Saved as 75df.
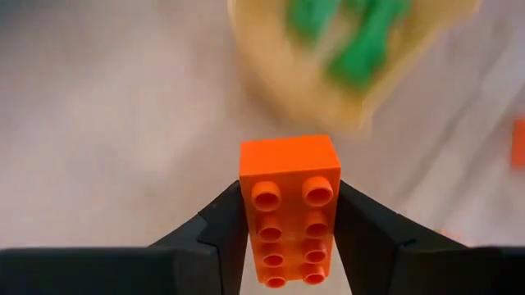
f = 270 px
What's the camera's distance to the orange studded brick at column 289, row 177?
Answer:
Approx. 83 mm.
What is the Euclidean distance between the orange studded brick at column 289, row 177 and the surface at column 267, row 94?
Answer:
Approx. 187 mm.
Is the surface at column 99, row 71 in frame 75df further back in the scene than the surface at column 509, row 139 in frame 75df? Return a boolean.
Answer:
False
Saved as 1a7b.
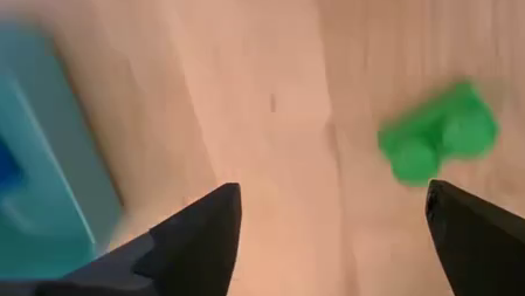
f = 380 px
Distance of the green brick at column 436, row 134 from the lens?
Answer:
Approx. 211 mm.
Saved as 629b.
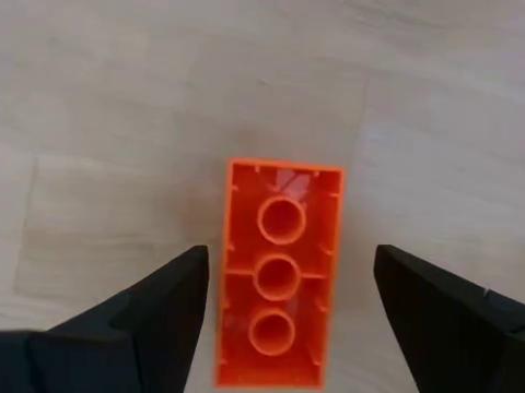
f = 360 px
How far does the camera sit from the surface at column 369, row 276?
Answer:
Approx. 119 mm.
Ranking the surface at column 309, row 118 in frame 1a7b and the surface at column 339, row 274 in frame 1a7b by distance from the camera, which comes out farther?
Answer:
The surface at column 339, row 274 in frame 1a7b.
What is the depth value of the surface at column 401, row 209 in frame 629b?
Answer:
Approx. 118 mm.
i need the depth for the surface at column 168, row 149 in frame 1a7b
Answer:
Approx. 290 mm.
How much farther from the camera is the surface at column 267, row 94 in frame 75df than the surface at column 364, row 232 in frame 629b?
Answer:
142 mm.
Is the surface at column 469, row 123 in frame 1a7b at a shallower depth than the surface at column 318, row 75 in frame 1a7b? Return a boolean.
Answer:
True
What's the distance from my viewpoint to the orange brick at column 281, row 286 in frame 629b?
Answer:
Approx. 89 mm.
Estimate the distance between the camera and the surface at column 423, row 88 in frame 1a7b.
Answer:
Approx. 221 mm.
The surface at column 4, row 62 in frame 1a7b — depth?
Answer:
Approx. 224 mm.
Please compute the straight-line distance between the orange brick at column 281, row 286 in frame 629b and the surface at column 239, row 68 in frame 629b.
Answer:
Approx. 66 mm.
